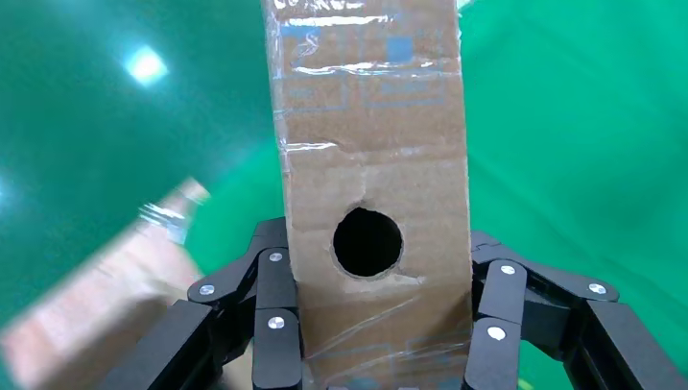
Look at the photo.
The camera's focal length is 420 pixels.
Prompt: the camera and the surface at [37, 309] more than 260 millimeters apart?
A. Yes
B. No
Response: A

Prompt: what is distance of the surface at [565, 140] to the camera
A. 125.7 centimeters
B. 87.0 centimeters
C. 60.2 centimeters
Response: C

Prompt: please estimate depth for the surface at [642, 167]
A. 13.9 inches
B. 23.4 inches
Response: B

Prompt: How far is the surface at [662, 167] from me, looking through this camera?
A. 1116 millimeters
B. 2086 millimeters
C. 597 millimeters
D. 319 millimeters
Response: C

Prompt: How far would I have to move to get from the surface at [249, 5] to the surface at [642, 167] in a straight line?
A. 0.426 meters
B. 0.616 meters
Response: B

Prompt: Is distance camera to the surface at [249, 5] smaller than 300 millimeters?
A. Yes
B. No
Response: B

